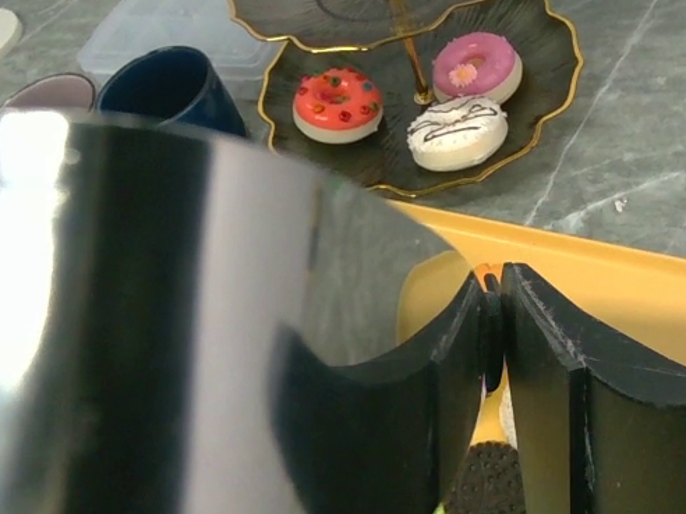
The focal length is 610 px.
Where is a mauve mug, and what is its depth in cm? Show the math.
Location: (63, 91)
Edges: (17, 92), (95, 91)
Span in the image = √((95 - 17)² + (92 - 91)²) = 78 px
Physical span ≈ 6.2 cm
Distance = focal length · physical span / span in the image = 610 · 6.2 / 78 = 48.5 cm
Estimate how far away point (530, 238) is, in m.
0.395
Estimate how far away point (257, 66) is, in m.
0.509
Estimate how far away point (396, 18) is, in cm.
36.6
